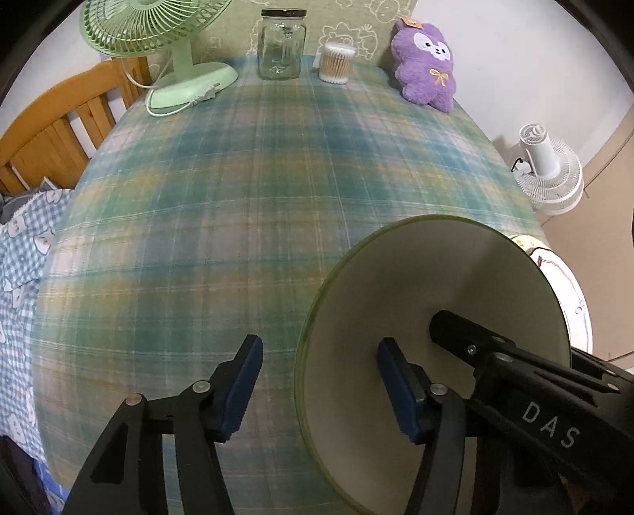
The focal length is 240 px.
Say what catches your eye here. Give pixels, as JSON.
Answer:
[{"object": "white fan", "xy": [551, 170]}, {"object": "black body marked DAS", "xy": [547, 420]}, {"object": "purple plush toy", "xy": [428, 63]}, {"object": "glass jar", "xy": [282, 44]}, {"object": "green desk fan", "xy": [159, 40]}]

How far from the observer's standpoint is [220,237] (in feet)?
0.592

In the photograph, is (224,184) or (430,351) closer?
(430,351)

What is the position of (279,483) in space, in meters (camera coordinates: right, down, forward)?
(-0.027, 0.140, 0.118)

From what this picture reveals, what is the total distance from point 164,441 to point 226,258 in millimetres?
147

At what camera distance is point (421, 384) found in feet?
0.245

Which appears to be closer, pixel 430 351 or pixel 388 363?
pixel 388 363

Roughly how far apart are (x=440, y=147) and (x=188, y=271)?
35.3 cm

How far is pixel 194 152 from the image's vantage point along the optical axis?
0.214 meters

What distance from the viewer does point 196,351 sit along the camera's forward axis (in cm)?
14.6

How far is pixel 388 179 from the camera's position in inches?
9.25

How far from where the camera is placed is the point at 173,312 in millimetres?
152

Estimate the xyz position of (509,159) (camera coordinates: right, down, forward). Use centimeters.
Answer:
(71.1, -43.7, 62.6)

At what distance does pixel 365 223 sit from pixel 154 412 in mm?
198

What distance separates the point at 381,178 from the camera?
233mm

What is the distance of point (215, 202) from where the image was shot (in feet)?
0.632

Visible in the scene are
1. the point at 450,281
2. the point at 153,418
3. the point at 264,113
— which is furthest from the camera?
the point at 264,113

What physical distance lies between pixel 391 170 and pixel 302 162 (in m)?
0.097
